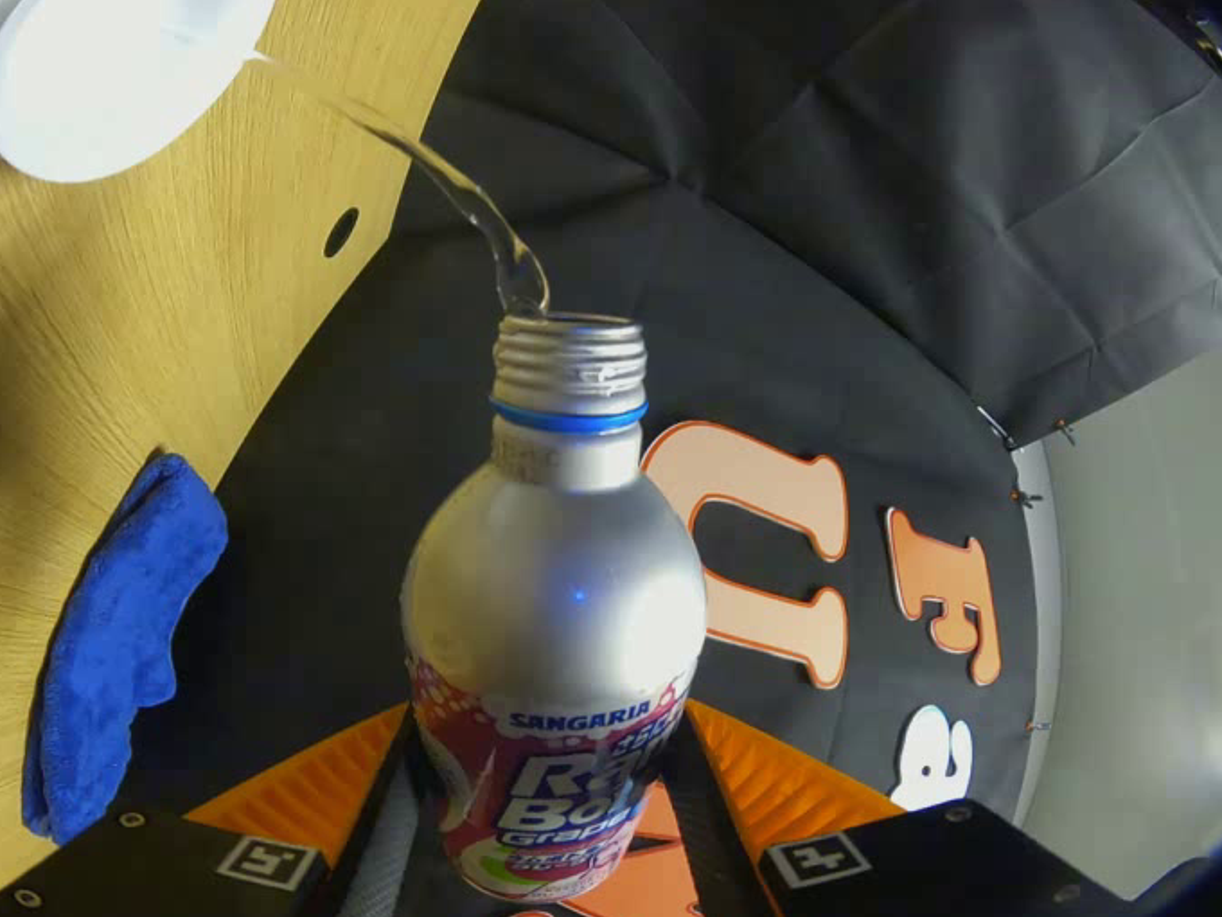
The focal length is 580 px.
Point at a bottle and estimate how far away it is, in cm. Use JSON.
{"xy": [554, 597], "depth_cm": 8.7}
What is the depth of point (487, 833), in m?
0.109
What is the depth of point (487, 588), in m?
0.090
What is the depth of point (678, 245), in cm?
69.6
